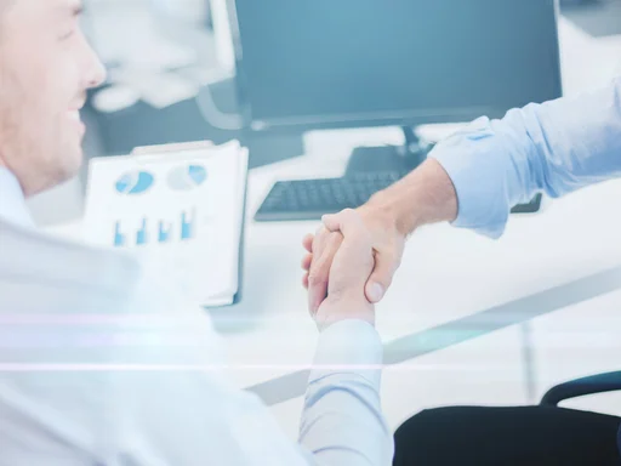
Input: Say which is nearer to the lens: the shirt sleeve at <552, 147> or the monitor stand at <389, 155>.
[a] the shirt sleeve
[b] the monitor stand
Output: a
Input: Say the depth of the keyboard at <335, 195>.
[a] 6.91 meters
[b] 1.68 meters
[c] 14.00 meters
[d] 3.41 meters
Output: b
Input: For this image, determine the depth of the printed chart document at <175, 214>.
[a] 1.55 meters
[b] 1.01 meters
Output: a
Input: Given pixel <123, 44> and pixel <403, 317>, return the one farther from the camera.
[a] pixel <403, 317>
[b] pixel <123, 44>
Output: b
